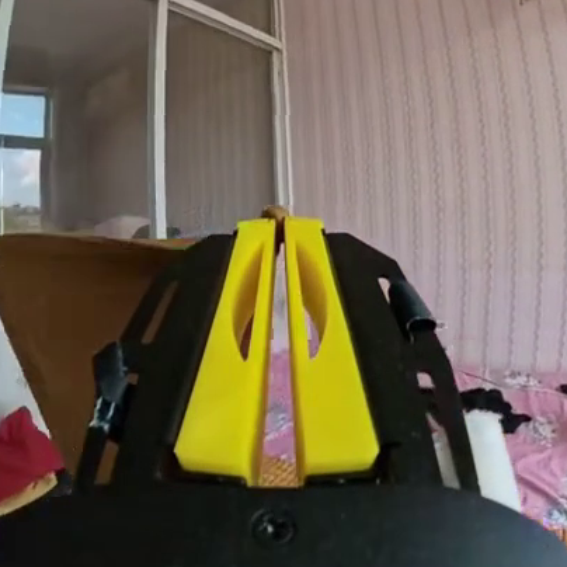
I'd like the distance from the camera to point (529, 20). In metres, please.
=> 1.371 metres
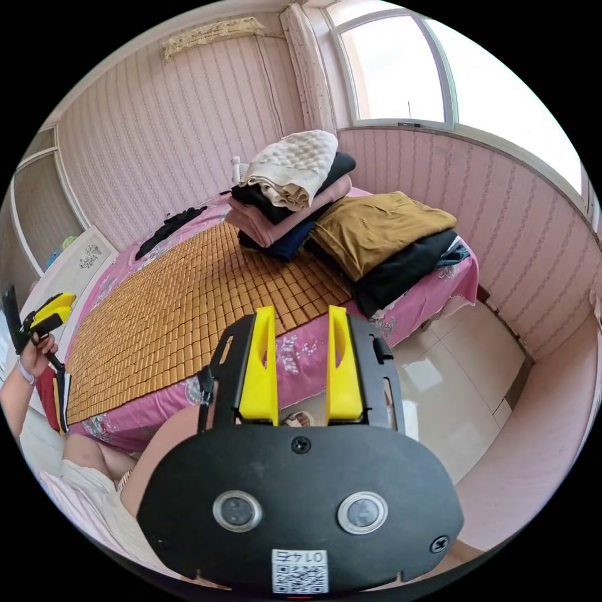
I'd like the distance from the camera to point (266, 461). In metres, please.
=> 0.039 metres
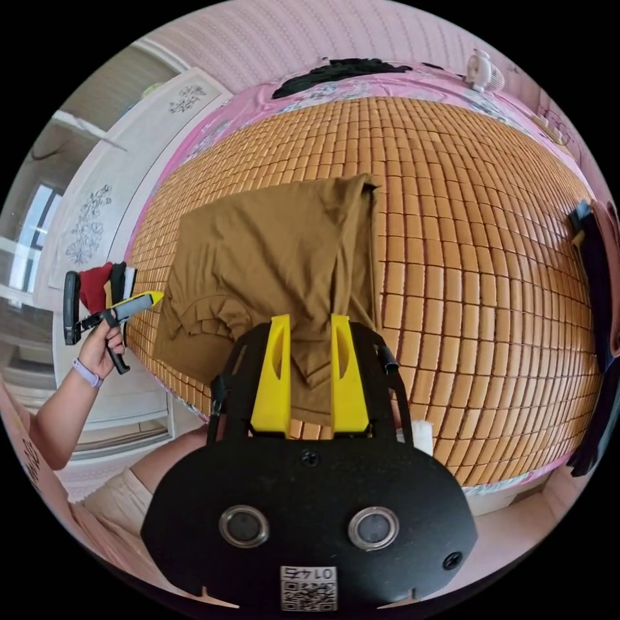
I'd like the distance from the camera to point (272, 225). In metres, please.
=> 0.235 metres
